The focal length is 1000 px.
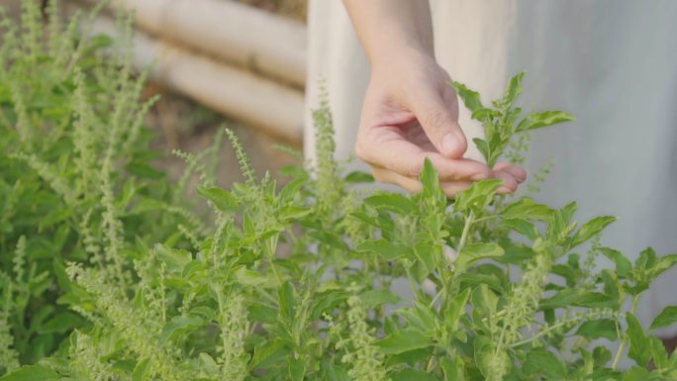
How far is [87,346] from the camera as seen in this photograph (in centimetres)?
111

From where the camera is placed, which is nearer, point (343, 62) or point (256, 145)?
point (343, 62)

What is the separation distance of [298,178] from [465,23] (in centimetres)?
82

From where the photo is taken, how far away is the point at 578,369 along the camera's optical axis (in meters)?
1.14

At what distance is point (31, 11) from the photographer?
6.88 ft

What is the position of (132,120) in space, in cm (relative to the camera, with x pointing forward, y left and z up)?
(217, 45, 15)

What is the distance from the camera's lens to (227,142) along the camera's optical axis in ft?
13.4

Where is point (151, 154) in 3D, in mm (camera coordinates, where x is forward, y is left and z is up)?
(1966, 365, 70)

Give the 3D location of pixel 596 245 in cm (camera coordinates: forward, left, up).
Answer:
(126, -32, -7)

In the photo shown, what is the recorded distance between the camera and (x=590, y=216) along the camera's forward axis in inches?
83.0

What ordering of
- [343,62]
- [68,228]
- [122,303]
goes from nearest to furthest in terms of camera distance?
[122,303] < [68,228] < [343,62]

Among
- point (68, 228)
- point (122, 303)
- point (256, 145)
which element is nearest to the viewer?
point (122, 303)

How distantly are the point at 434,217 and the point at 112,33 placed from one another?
11.5ft

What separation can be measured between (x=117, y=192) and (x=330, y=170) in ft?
2.48

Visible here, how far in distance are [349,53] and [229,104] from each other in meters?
1.97

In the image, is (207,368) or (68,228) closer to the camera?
(207,368)

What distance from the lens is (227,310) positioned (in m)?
1.10

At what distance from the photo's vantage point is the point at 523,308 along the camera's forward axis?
3.31 ft

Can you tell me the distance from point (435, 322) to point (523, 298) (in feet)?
0.33

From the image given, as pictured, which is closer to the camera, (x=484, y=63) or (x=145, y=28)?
(x=484, y=63)

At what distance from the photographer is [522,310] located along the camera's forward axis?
3.33ft

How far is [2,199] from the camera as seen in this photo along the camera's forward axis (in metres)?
1.71

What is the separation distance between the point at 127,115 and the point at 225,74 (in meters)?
1.86
